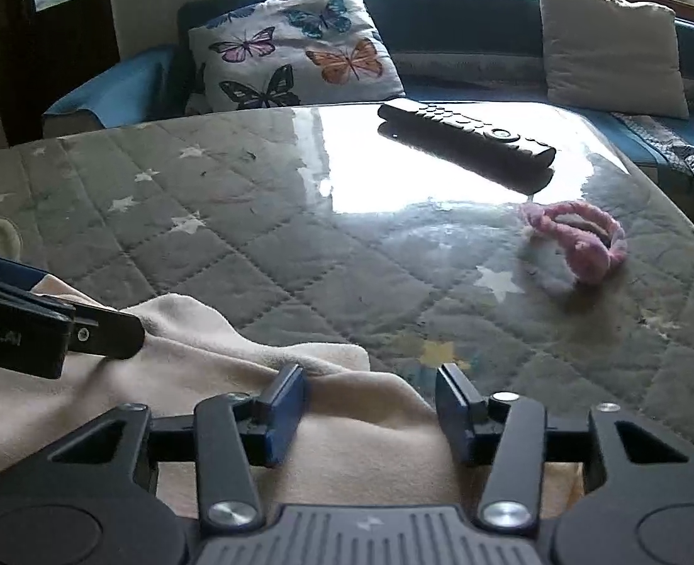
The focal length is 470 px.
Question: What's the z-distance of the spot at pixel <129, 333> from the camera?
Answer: About 163 mm.

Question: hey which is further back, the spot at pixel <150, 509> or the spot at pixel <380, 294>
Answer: The spot at pixel <380, 294>.

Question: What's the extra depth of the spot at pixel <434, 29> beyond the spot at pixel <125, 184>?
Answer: About 1137 mm.

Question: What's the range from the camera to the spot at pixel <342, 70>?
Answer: About 1305 mm.

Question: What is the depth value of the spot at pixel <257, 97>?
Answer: About 1284 mm.

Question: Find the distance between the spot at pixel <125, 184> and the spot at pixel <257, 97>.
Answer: About 1047 mm.

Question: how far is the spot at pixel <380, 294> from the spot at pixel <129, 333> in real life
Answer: About 121 mm.

